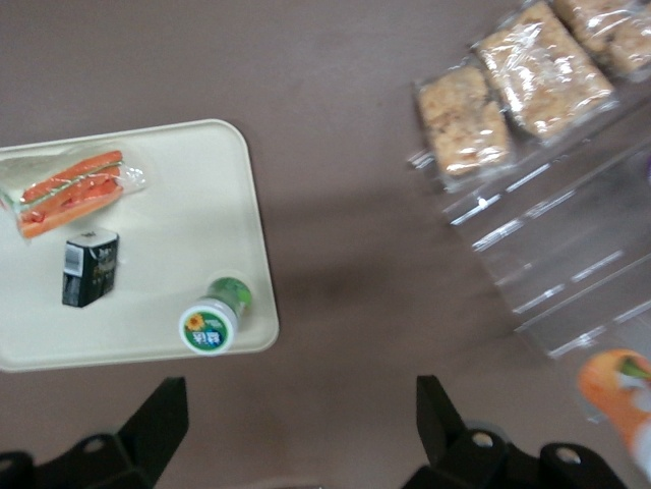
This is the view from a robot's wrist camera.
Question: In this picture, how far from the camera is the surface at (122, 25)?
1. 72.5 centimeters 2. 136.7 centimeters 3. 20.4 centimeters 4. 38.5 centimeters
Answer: 4.

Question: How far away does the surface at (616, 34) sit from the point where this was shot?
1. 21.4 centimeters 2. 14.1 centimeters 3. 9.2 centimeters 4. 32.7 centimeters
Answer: 4.

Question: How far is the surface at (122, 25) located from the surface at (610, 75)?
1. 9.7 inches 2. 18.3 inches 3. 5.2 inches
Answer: 2.

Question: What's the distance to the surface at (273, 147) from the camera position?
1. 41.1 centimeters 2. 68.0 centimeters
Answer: 1.

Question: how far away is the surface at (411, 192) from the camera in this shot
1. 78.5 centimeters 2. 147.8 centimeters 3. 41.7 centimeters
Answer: 3.

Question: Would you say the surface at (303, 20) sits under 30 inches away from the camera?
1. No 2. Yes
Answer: 2.

